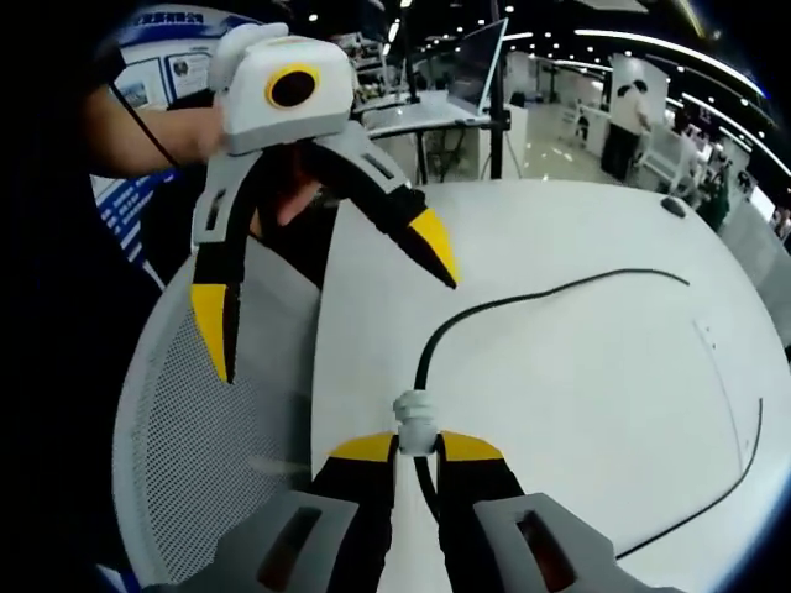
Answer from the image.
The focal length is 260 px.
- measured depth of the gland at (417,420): 11 cm.
